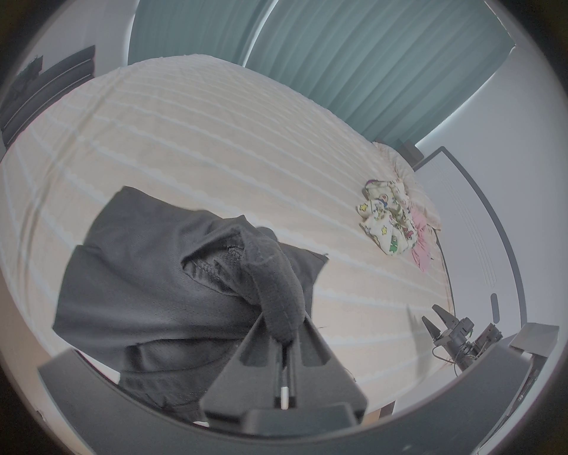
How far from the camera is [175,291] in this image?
0.446ft

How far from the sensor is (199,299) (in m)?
0.144

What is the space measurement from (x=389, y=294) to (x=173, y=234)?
446 millimetres

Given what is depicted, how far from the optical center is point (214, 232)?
16.7 cm

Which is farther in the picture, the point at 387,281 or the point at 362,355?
the point at 387,281

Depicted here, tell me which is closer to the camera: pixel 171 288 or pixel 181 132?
pixel 171 288

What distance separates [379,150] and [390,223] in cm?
97.3

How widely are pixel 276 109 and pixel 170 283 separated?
2.096 ft

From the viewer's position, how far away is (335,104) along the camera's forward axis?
1105mm

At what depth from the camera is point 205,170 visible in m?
0.239

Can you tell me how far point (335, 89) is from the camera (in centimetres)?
100.1

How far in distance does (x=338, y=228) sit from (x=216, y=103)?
0.487m

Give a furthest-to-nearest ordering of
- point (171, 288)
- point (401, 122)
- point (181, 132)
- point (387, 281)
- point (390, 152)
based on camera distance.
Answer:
point (401, 122), point (390, 152), point (387, 281), point (181, 132), point (171, 288)

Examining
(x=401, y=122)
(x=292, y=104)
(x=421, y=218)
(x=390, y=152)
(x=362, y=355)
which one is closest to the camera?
(x=362, y=355)

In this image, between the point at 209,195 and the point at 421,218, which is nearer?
the point at 209,195

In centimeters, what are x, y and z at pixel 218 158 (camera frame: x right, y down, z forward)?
(-12.3, -13.1, 26.3)

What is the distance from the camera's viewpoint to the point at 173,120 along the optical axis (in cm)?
25.5

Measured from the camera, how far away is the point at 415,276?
419 millimetres

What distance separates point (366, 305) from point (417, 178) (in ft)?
4.257

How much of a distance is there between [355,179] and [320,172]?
0.605 ft

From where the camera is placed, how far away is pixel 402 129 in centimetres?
113.4

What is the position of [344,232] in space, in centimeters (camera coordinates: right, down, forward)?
(13.6, 1.1, 32.8)

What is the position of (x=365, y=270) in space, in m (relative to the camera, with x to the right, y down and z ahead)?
(0.180, 0.095, 0.305)
